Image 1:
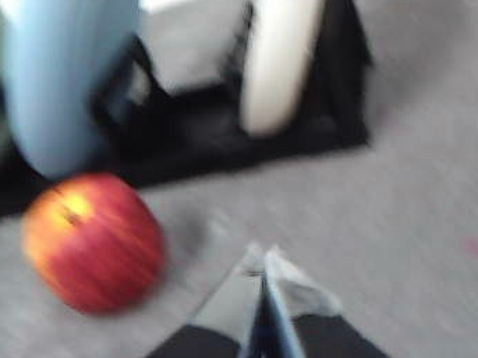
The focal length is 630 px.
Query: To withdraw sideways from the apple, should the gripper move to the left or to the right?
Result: Right
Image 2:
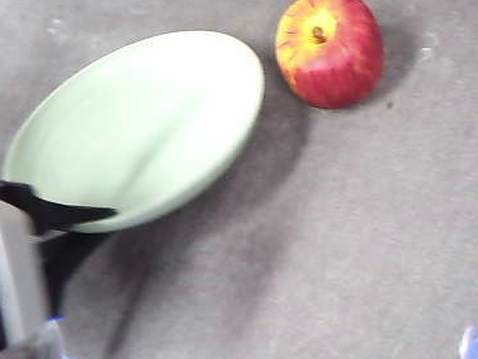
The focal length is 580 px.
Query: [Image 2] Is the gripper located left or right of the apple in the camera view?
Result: Left
